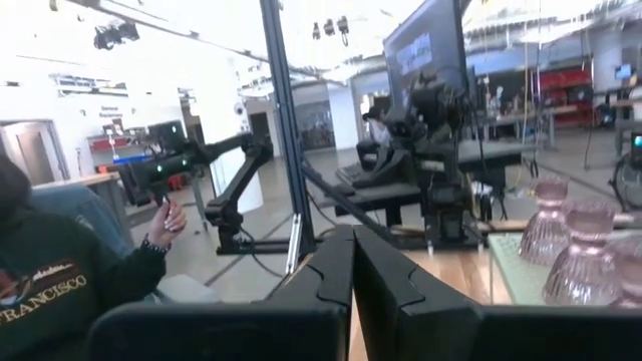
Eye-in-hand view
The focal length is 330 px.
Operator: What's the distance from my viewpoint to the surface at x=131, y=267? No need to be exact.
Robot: Approximately 0.8 metres.
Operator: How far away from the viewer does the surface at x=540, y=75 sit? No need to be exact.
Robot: The surface at x=540, y=75 sits about 4.2 metres away.
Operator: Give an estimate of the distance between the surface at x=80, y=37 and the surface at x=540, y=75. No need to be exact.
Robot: It's about 5.8 metres.
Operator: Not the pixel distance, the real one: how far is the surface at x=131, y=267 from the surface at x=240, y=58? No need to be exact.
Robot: They're about 4.3 metres apart.
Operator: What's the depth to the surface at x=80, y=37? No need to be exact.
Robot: I'd say 4.0 metres.
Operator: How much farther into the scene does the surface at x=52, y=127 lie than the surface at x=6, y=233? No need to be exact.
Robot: Depth difference is 3.3 metres.
